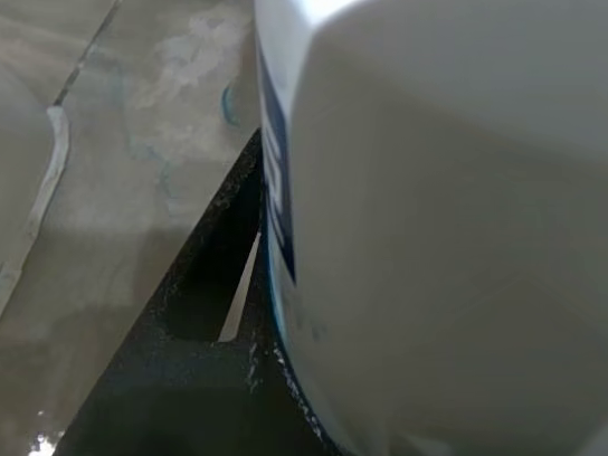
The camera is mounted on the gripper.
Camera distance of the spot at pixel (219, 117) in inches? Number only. 12.1
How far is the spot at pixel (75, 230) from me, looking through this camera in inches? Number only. 11.6
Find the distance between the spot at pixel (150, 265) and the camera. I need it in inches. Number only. 11.6
